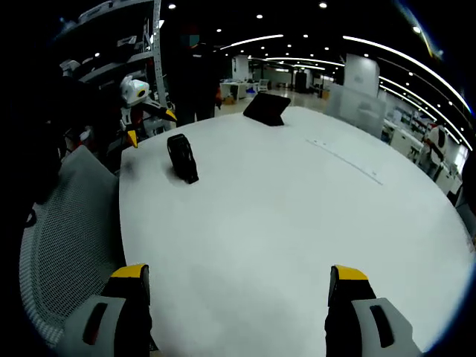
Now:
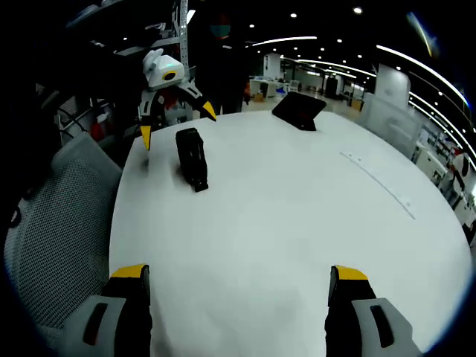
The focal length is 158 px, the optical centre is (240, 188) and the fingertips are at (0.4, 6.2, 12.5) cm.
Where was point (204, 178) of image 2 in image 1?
[195, 174]
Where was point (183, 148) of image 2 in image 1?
[175, 151]
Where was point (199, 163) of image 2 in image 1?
[190, 163]
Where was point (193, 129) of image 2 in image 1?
[181, 134]
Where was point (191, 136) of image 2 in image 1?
[180, 141]
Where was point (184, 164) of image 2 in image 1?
[176, 165]
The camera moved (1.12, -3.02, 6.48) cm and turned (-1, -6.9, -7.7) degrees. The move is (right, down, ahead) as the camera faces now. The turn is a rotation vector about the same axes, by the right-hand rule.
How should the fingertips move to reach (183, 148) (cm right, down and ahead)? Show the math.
In image 1: (175, 151)
Lens distortion: too large to triangulate
Depth by eye ≈ 26.6 cm
Right of the camera ≈ -10.3 cm
Down from the camera ≈ -7.3 cm
From the fingertips = (right, down, depth) − fingertips = (-10.3, -7.3, 26.6) − (0.4, 6.2, 12.5) = (-10.7, -13.5, 14.1) cm
Between the fingers? no
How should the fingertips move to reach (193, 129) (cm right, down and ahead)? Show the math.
In image 1: (181, 134)
Lens distortion: too large to triangulate
Depth by eye ≈ 28.1 cm
Right of the camera ≈ -9.0 cm
Down from the camera ≈ -11.6 cm
From the fingertips = (right, down, depth) − fingertips = (-9.0, -11.6, 28.1) − (0.4, 6.2, 12.5) = (-9.4, -17.8, 15.6) cm
Between the fingers? no
